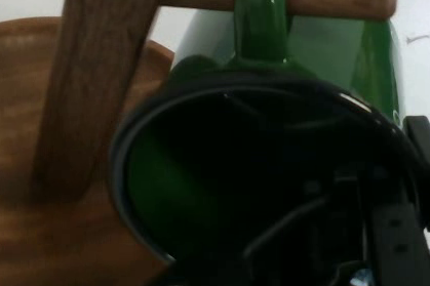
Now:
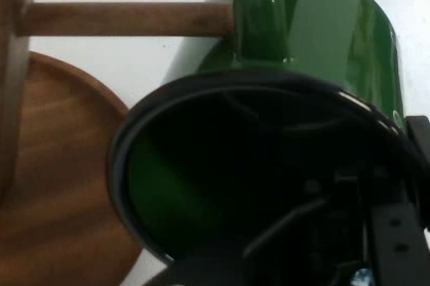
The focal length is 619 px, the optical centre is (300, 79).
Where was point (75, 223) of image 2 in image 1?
hidden
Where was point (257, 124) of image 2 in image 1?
moved
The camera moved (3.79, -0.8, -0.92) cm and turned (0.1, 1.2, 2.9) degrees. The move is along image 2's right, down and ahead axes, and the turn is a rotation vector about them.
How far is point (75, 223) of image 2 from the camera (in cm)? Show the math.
Same point in image 1: hidden, so can't triangulate
Depth ≈ 26.4 cm
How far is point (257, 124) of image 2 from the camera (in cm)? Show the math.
Same point in image 1: it moved, so can't triangulate
Depth ≈ 20.9 cm
